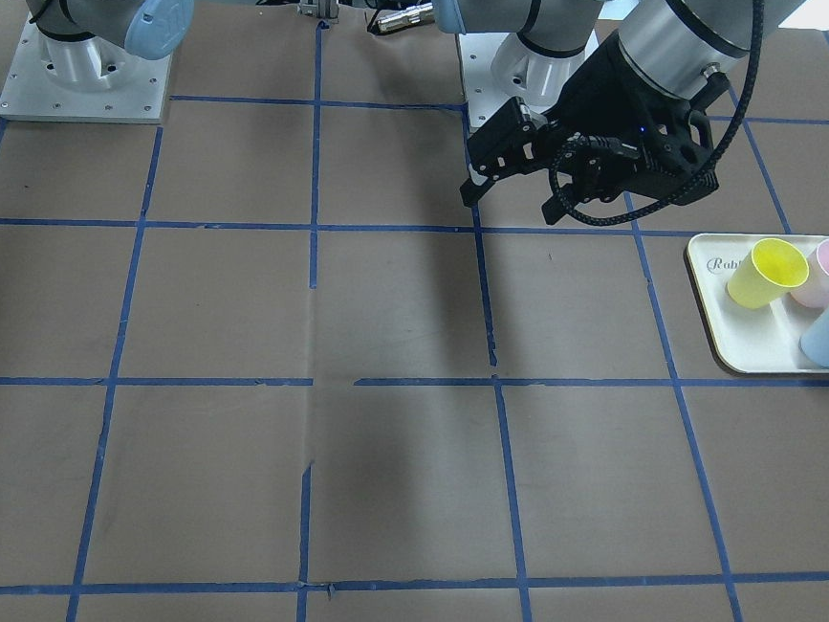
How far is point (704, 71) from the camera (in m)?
0.426
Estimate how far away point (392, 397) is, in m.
0.843
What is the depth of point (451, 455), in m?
0.812
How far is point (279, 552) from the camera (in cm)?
74.7
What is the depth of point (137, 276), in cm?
91.6
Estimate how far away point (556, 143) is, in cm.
51.1
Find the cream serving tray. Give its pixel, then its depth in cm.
(767, 339), 90.7 cm
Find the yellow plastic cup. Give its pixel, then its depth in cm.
(772, 267), 92.1 cm
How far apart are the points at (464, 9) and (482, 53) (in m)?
0.221
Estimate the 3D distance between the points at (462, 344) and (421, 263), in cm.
13.6
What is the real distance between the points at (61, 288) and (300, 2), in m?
0.642
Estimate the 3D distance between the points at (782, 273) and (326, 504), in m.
0.685
